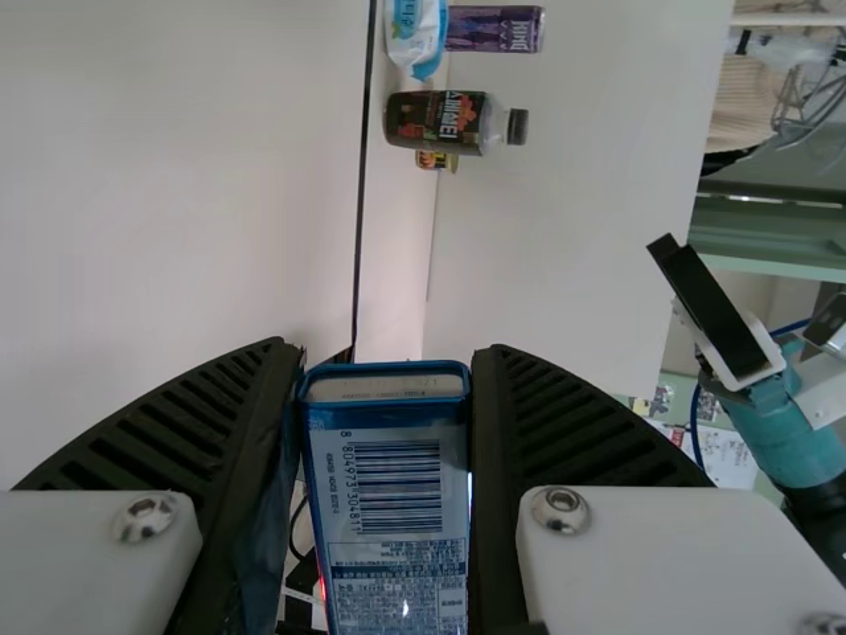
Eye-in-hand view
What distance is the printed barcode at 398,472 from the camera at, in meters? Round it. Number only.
0.11

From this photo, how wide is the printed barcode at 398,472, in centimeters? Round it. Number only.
2

